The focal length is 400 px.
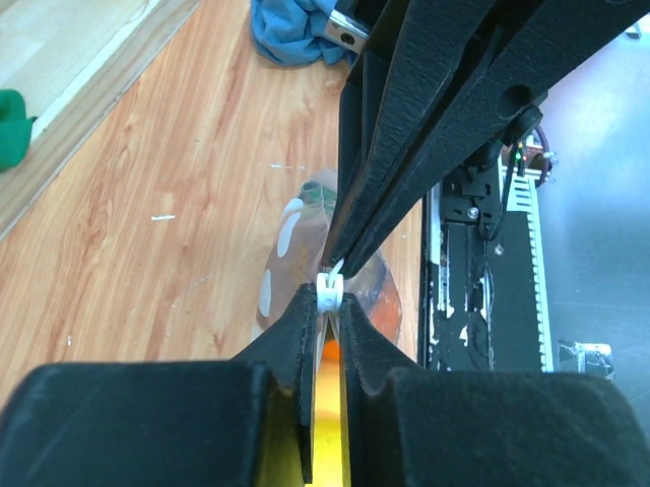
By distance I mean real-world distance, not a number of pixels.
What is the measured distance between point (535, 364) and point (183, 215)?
41.3cm

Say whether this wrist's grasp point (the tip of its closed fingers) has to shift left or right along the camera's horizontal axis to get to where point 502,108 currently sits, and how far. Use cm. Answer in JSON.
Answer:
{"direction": "right", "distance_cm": 4.8}

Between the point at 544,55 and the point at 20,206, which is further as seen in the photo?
the point at 20,206

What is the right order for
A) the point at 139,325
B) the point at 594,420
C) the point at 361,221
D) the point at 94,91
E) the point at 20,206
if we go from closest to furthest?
the point at 594,420
the point at 361,221
the point at 139,325
the point at 20,206
the point at 94,91

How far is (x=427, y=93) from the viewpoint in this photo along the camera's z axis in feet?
0.355

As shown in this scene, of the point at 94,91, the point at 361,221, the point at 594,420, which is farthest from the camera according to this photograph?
the point at 94,91

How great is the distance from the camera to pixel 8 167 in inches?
14.96

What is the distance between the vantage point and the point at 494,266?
443mm

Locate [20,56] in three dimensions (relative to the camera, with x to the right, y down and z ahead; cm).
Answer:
(-40.8, -25.1, 51.6)

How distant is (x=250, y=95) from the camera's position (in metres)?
0.516

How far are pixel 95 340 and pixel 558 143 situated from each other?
0.589 m

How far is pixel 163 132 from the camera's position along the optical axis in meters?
0.490

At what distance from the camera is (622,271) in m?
0.449

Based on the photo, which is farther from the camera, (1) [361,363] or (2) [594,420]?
(1) [361,363]

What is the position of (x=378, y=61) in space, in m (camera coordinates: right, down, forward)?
(0.017, -0.067, 0.142)

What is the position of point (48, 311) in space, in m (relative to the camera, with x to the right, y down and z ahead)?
(-0.292, 0.067, 0.405)

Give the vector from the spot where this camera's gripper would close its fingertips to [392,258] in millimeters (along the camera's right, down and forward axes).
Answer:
(69, -6, 295)

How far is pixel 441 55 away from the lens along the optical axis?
0.102 metres

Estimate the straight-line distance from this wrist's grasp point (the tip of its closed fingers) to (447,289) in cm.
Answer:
31.4

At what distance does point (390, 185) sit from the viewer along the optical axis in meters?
0.127

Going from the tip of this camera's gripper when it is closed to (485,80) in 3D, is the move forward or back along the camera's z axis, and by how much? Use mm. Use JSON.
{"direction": "back", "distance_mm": 46}

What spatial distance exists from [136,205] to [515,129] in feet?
1.350

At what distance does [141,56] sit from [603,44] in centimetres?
55.5

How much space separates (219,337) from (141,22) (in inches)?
15.70

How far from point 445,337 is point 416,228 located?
126 mm

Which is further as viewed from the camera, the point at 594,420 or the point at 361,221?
the point at 361,221

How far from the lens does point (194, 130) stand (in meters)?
0.493
